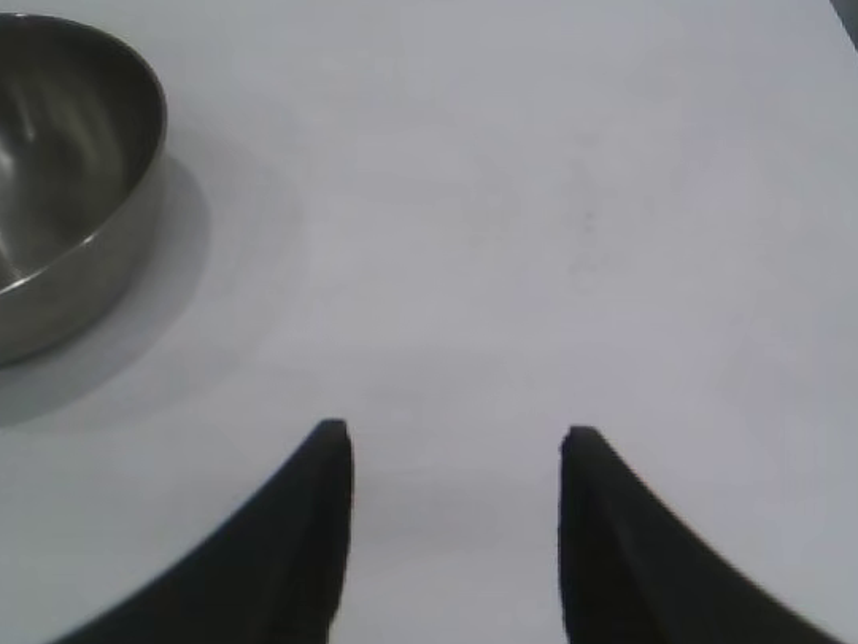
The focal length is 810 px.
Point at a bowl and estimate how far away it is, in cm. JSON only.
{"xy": [45, 207], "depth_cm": 28.5}
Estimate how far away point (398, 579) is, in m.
0.211
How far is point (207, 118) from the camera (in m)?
0.334
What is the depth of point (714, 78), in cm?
34.5
